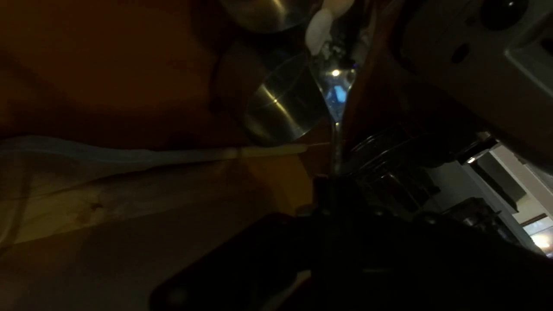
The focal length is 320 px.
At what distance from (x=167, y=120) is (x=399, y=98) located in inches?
11.29

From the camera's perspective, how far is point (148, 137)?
26.1 cm

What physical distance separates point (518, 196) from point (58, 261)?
2437mm

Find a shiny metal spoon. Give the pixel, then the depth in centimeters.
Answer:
(336,92), 14.5 centimeters

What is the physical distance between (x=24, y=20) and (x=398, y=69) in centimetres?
30.8

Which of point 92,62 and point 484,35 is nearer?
point 92,62

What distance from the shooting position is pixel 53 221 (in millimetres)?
241

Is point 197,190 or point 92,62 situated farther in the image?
point 197,190

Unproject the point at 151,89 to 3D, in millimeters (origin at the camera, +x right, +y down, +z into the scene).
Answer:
(-87, -47, 218)

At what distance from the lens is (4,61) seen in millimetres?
159

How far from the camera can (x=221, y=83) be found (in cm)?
20.9

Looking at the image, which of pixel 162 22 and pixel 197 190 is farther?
pixel 197 190

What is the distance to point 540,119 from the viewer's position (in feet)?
0.70

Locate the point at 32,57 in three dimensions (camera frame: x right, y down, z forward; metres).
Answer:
(-0.127, -0.052, 0.163)

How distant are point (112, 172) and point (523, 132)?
318 mm

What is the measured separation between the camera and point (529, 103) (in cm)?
21.6

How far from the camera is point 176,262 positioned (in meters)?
0.27

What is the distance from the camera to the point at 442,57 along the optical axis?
0.801 ft
